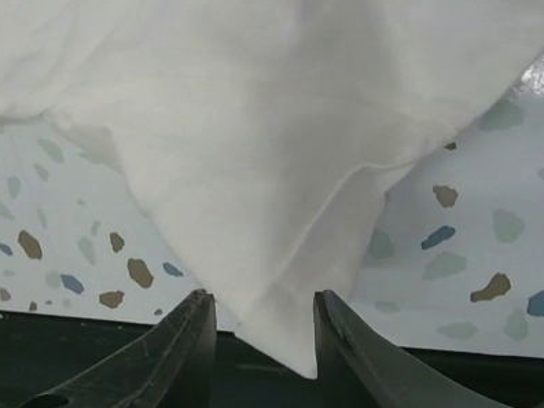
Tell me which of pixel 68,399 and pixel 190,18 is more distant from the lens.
pixel 190,18
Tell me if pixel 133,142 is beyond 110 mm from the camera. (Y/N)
Y.
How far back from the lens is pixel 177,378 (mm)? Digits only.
87
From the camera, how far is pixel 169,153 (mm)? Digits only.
204
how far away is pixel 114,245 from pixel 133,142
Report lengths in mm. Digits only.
93
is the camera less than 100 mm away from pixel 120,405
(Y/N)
Y.
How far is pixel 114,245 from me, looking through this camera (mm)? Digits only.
287
